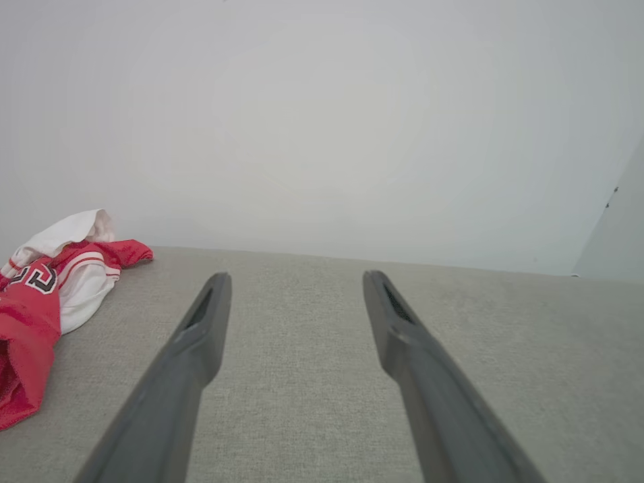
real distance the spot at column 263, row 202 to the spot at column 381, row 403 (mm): 372
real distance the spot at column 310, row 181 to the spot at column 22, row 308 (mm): 393
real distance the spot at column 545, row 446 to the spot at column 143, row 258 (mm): 408
